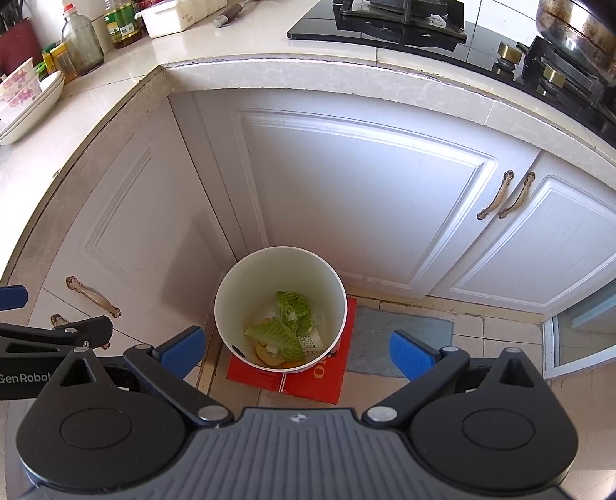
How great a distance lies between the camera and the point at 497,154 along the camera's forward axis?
14.02 inches

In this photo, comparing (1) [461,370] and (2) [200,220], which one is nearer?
(1) [461,370]

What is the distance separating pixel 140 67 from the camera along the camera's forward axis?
1.010ft

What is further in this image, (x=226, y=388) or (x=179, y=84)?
(x=226, y=388)

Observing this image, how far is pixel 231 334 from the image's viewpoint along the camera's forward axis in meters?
0.56

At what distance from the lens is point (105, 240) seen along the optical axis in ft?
1.20

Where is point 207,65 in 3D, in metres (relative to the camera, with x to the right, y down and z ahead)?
(-0.124, -0.266, 0.303)

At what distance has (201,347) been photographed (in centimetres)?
12.4

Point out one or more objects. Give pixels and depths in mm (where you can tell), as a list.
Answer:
- white round trash bin [246, 284]: 615 mm
- gas stove [404, 19]
- pan [577, 31]
- red flat box [327, 376]: 717 mm
- grey mat [372, 340]: 931 mm

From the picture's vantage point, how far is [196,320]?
2.457ft

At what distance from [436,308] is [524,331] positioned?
469 millimetres

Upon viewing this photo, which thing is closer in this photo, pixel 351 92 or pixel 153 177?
pixel 351 92

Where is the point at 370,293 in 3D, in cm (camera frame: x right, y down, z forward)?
(24.2, 10.0, 96.4)

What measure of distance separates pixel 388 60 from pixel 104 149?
0.36 m

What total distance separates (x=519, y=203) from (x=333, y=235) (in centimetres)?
44.4

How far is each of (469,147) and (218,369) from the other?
922mm

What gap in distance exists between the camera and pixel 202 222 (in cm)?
68.4

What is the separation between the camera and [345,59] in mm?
273
